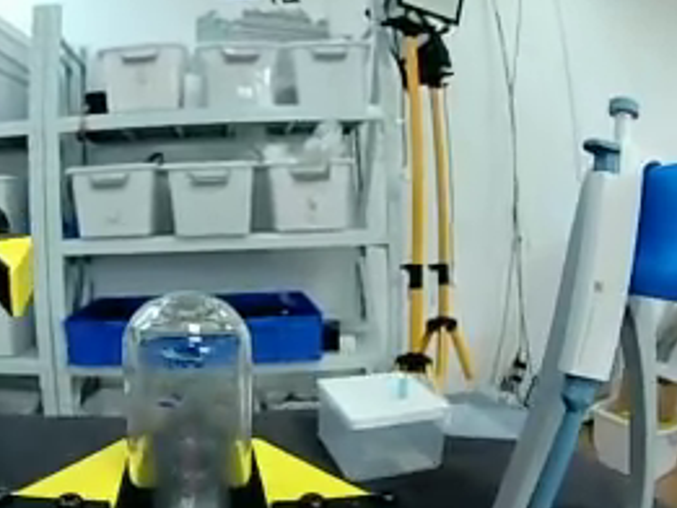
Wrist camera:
viewer distance to the spot at <22, 9>: 201 centimetres
range to the spot at <475, 79>: 252 centimetres
closest to lens, the spot at <53, 263> or the spot at <478, 9>: the spot at <53, 263>
the spot at <14, 159> distance to camera: 194 centimetres
